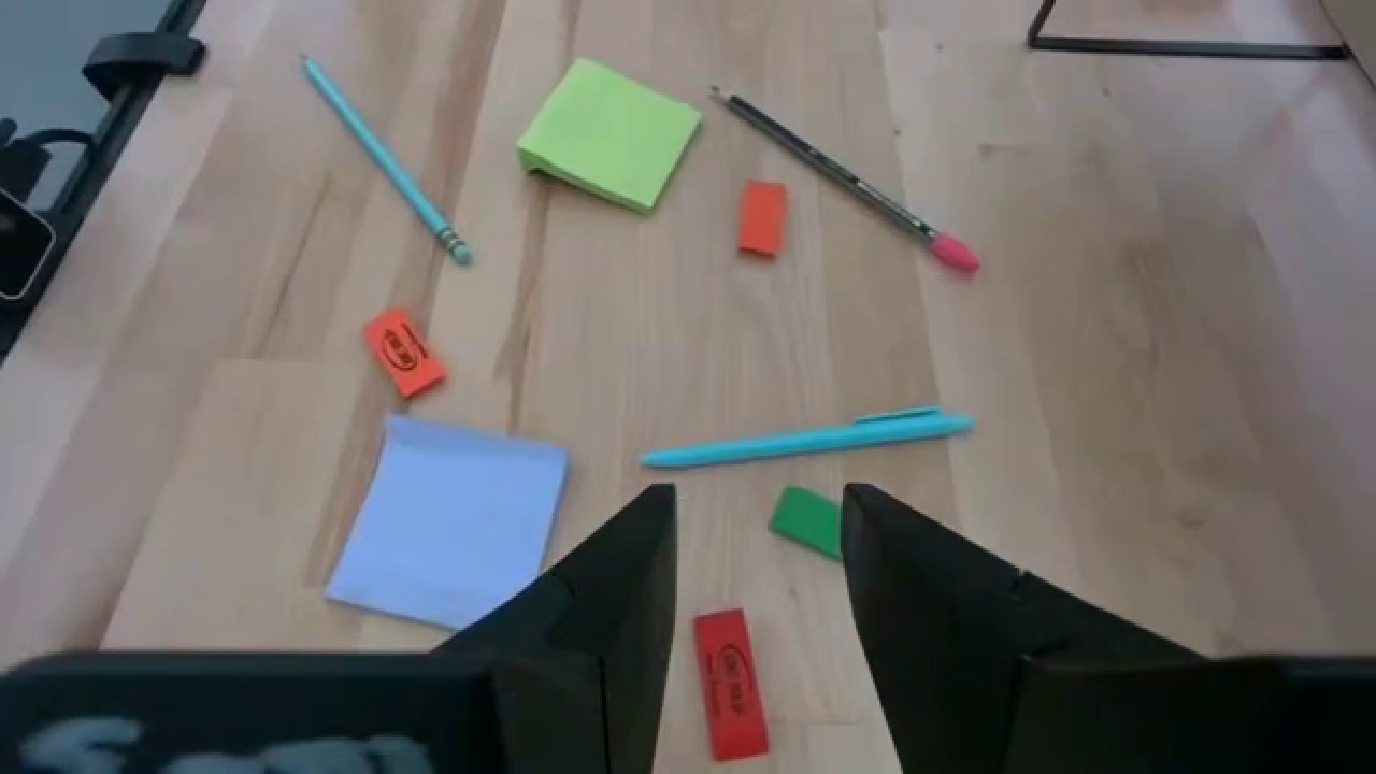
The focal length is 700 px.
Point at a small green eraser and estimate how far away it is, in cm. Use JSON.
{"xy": [805, 519], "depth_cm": 28.2}
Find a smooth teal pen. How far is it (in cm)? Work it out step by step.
Pixel: (919, 422)
Edge pixels: (641, 461), (971, 417)
Apparent span = √((971 - 641)² + (461 - 417)²) = 333 px
Actual span ≈ 14.5 cm
Distance from the camera = focal length · actual span / apparent span = 700 · 14.5 / 333 = 30.5 cm
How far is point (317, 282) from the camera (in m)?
0.333
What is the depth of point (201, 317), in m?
0.322
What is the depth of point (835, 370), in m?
0.318
